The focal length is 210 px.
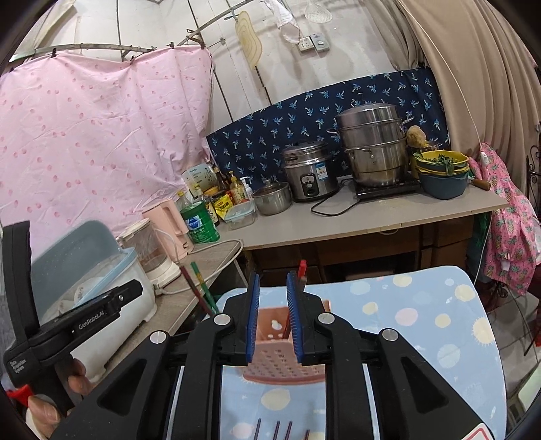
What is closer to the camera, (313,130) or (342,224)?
(342,224)

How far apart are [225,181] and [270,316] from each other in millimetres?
1038

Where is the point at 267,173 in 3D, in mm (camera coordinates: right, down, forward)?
(-29, -338, 1280)

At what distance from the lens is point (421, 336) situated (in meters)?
0.264

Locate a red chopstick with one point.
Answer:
(302, 269)

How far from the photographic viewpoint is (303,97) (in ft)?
3.153

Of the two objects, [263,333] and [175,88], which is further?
[175,88]

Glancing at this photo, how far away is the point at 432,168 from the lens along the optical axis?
1.793 ft

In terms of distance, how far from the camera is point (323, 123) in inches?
39.38

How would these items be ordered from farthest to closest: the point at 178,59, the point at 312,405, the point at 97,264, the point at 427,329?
1. the point at 178,59
2. the point at 97,264
3. the point at 427,329
4. the point at 312,405

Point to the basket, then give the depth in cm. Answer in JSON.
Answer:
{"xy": [281, 352], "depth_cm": 24.5}

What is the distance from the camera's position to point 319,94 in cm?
92.6

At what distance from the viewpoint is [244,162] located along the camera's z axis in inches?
50.47

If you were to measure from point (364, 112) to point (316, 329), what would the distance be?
78.9 cm

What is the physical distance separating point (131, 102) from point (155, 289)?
0.894 m

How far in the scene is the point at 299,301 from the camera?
0.295 ft

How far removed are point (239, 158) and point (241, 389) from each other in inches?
48.42

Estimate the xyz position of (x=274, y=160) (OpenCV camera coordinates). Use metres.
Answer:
(0.014, -0.399, 1.212)

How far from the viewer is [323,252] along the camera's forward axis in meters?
0.797
